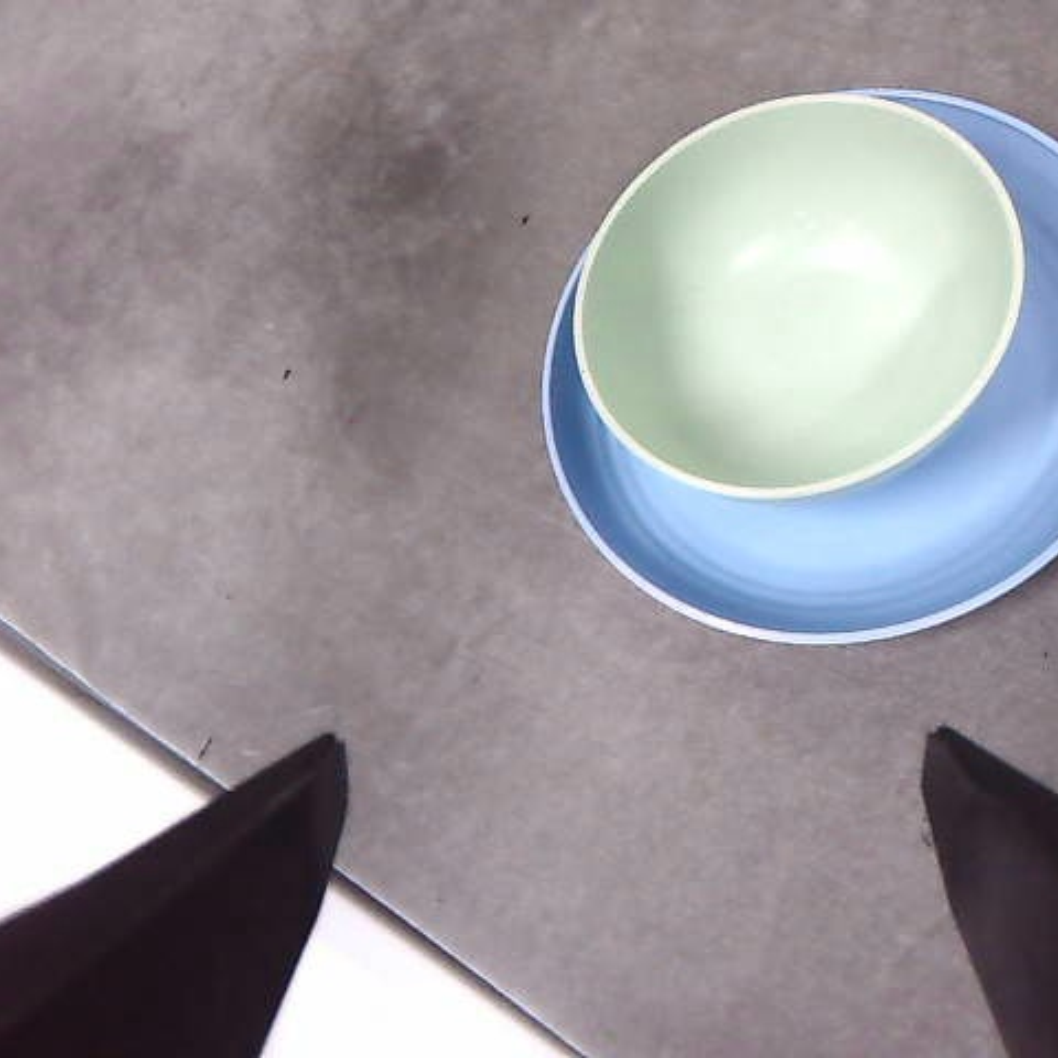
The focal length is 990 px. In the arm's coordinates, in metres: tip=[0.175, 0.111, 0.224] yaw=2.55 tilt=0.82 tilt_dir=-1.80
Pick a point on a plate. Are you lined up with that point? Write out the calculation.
Plate: at (889, 556)
Going straight down, the gripper lands at: (867, 864)
Offset right in the picture ≈ 0.015 m
Offset up in the picture ≈ 0.094 m
Picture right, in the arm's axes = (cos(yaw), sin(yaw)) = (cos(2.55), sin(2.55)) = (-0.830, 0.558)
Picture up, in the arm's axes = (-sin(yaw), cos(yaw)) = (-0.558, -0.830)
Move = offset right · picture right + offset up · picture up = 0.015 · (-0.830, 0.558) + 0.094 · (-0.558, -0.830) = (-0.065, -0.070) m
Goal = tip + move = (0.175, 0.111) + (-0.065, -0.070) = (0.110, 0.041) m
Length of the move = √((-0.065)² + (-0.070)²) = 0.096 m
Lined up (within 0.02 m)? 0.096 ≥ 0.02, so no
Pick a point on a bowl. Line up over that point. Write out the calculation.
Bowl: at (801, 287)
Going straight down, the gripper lands at: (867, 864)
Offset right in the picture ≈ -0.007 m
Offset up in the picture ≈ 0.199 m
Picture right, in the arm's axes = (cos(yaw), sin(yaw)) = (cos(2.55), sin(2.55)) = (-0.830, 0.558)
Picture up, in the arm's axes = (-sin(yaw), cos(yaw)) = (-0.558, -0.830)
Move = offset right · picture right + offset up · picture up = -0.007 · (-0.830, 0.558) + 0.199 · (-0.558, -0.830) = (-0.105, -0.169) m
Goal = tip + move = (0.175, 0.111) + (-0.105, -0.169) = (0.070, -0.058) m
Length of the move = √((-0.105)² + (-0.169)²) = 0.199 m
Lined up to begin with (within 0.02 m)? 0.199 ≥ 0.02, so no
